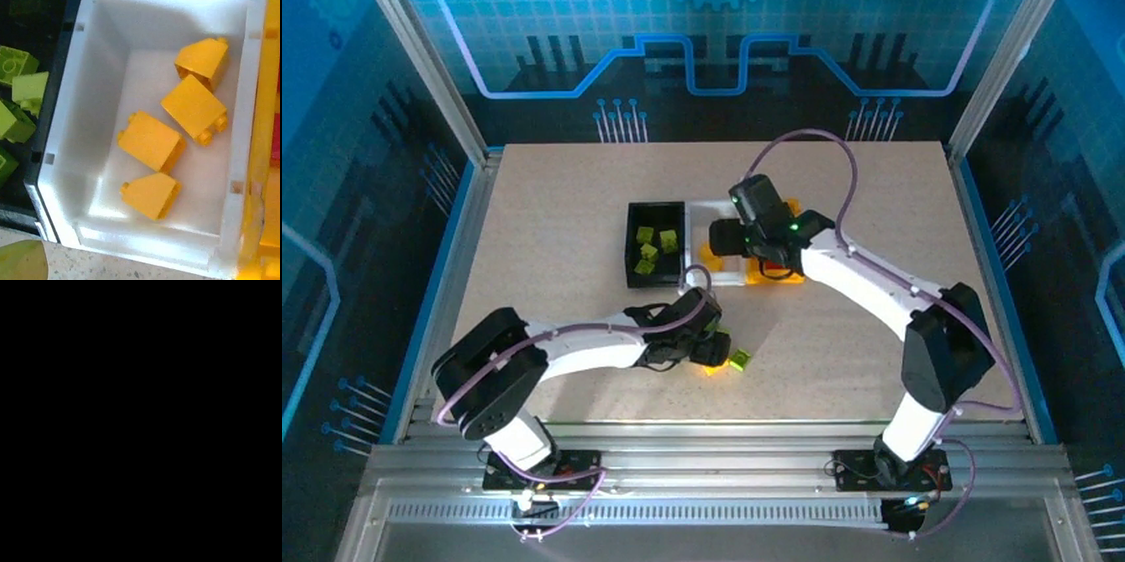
- I want the one farther from the camera, the yellow bin @ (267, 56) or the white bin @ (142, 237).
= white bin
- Could you figure out which of the spot at pixel (214, 145) and the spot at pixel (278, 267) is farther away?
= spot at pixel (214, 145)
- dist the spot at pixel (214, 145) to the white bin @ (142, 237)? I need it in centimetres. Just the number.
= 9.1
- how far away is the spot at pixel (66, 75) from the camera in this shot
I need it in centimetres. Just the number.
= 21.3
- In this picture, how far from the camera is the spot at pixel (149, 163)? I need it in centimetres. Just the number.
= 23.3
- Is the camera closer to the spot at pixel (72, 95) than to the spot at pixel (154, 70)?
= Yep.
- the depth at the spot at pixel (225, 119)? I need it in centimetres. Just the number.
= 23.2
- Between the spot at pixel (154, 70) and the yellow bin @ (267, 56), what's the distance? I need it in centimetres. Just the number.
= 11.7
